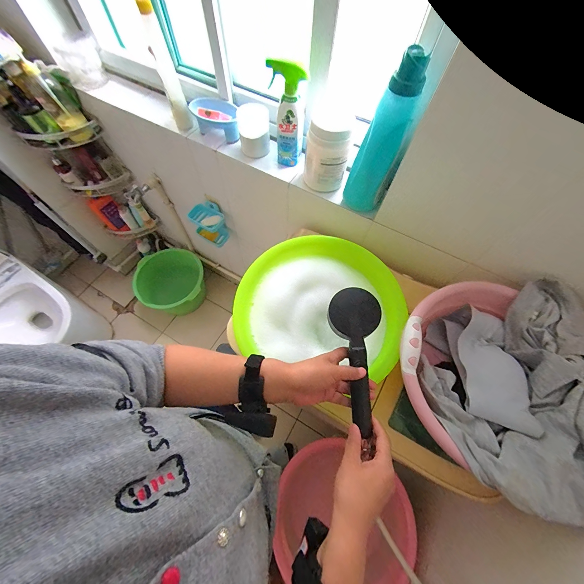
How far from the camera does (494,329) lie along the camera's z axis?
1.742ft

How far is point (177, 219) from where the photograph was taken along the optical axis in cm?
127.3

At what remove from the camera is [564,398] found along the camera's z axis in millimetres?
450

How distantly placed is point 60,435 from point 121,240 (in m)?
1.461

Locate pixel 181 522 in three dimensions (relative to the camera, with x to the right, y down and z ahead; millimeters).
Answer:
(-83, 173, 189)

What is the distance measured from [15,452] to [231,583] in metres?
0.191

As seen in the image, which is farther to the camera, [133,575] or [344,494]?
[344,494]

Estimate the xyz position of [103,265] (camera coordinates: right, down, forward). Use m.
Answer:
(-1.071, -0.149, 1.429)

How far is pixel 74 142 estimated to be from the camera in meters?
0.921

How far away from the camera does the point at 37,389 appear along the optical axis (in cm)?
16.6

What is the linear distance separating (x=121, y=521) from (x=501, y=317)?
692mm

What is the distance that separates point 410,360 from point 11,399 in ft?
1.645

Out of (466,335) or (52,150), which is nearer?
(466,335)

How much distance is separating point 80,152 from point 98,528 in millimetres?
1262

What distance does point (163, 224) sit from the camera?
1305 millimetres

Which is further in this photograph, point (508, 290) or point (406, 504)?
point (406, 504)

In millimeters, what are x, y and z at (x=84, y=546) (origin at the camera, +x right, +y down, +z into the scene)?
(-118, 145, 143)

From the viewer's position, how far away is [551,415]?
45.2cm

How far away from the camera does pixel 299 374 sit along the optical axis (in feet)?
1.161

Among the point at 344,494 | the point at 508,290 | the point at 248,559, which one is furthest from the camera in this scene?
the point at 508,290

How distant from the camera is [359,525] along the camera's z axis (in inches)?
11.60

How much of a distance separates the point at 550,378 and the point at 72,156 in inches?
61.80

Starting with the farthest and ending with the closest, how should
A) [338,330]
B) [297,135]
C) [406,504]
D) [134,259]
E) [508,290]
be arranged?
1. [134,259]
2. [406,504]
3. [297,135]
4. [508,290]
5. [338,330]
